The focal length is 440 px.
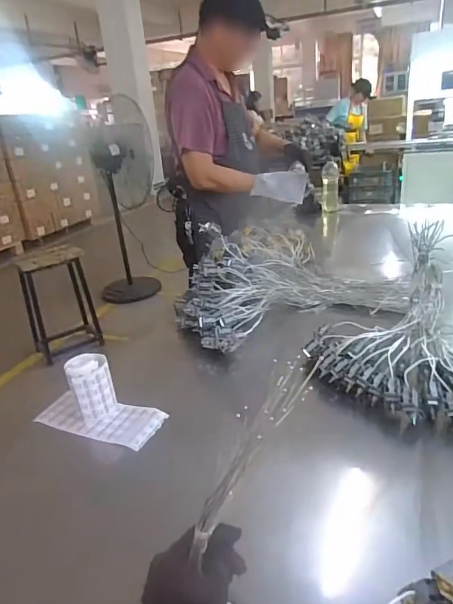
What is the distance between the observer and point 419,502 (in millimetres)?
609

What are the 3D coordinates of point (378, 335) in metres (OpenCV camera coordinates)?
(0.307, 0.068, 0.888)

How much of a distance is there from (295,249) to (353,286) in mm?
310

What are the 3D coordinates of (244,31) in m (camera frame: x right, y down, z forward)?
(0.056, -0.843, 1.373)

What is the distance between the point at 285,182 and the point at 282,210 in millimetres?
675

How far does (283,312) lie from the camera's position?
47.03 inches

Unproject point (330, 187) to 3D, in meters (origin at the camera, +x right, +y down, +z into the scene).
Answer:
(0.504, -0.555, 2.139)

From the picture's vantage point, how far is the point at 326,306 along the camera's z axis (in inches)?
46.65

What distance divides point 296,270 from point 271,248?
0.204 meters

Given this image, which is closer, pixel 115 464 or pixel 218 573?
pixel 218 573

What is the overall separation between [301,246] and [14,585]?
117.6 cm

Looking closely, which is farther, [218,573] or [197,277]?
[197,277]

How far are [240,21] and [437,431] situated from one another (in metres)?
1.281

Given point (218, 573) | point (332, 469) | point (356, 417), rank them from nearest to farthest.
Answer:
point (218, 573) < point (332, 469) < point (356, 417)

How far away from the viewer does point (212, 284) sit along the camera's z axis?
3.627 feet

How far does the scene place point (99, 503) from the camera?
893 millimetres

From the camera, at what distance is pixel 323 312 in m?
1.181

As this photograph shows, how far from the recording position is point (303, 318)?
118.6cm

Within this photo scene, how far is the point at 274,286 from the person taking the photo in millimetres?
1199

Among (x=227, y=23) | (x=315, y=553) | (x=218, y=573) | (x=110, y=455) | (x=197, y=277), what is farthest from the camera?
(x=227, y=23)

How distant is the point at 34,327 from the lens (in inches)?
102.51

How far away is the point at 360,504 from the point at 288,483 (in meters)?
0.108

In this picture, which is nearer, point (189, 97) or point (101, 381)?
point (101, 381)
